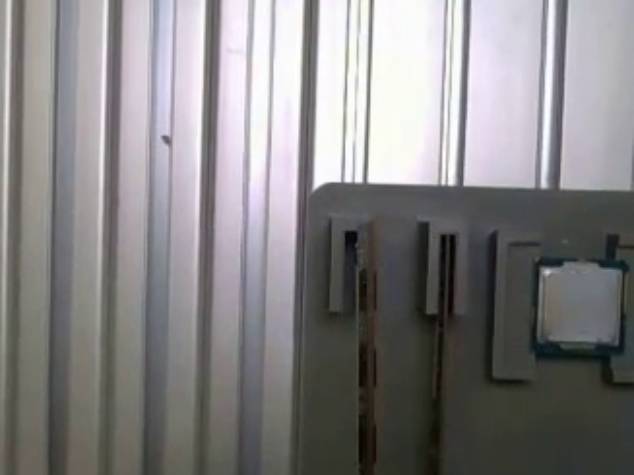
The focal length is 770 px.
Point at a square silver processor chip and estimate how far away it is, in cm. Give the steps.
Location: (576, 289)
Opposite edges: (578, 350), (581, 261)
Size in pixels = sqrt((581 - 578)^2 + (350 - 261)^2) = 89 px
True size: about 3.4 cm
Distance = focal length * true size / size in pixels = 770 * 3.4 / 89 = 29.4 cm
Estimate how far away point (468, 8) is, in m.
0.31
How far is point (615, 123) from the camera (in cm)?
30.7
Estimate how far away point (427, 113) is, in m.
0.31
